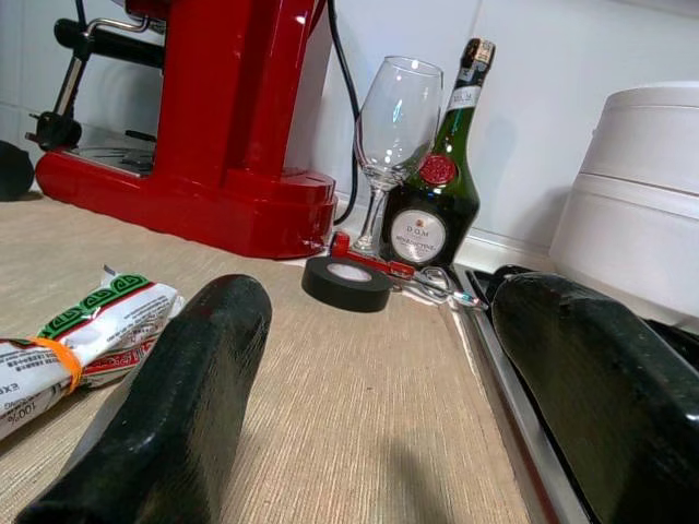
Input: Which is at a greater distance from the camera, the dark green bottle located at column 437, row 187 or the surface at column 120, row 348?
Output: The dark green bottle located at column 437, row 187.
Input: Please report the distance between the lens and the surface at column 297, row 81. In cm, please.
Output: 39.6 cm.
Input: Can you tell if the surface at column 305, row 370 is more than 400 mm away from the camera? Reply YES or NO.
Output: NO.
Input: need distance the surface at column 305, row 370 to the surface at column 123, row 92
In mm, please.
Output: 543 mm.
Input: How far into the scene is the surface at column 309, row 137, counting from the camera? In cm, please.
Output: 49.4 cm.
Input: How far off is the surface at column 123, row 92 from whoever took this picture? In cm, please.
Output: 59.8 cm.
